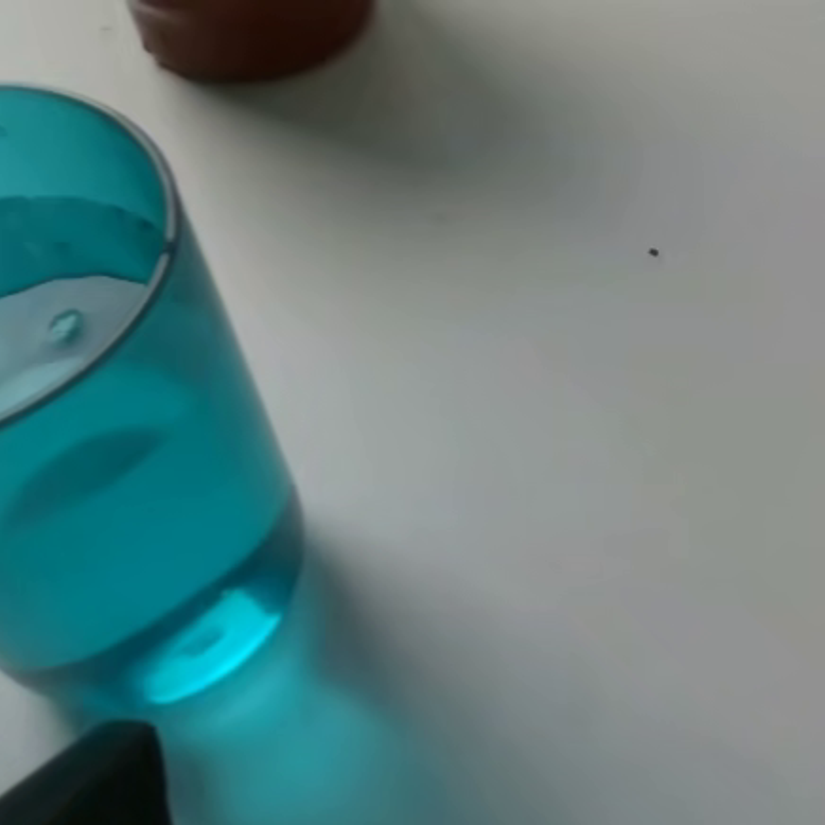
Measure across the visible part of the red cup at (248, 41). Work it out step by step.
Physical size ≈ 5.6 cm
Endpoints: (142, 41), (351, 41)
Size in the image = 351 − 142 = 209 px
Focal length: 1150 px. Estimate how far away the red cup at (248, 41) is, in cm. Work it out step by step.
Depth = focal length × physical size / size in the image = 1150 × 5.6 / 209 = 30.8 cm
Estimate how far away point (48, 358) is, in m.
0.213
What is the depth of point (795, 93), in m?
0.311
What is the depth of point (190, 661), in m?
0.208
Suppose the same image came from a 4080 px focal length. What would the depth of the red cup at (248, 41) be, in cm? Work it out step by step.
Depth = focal length × physical size / size in the image = 4080 × 5.6 / 209 = 109.3 cm
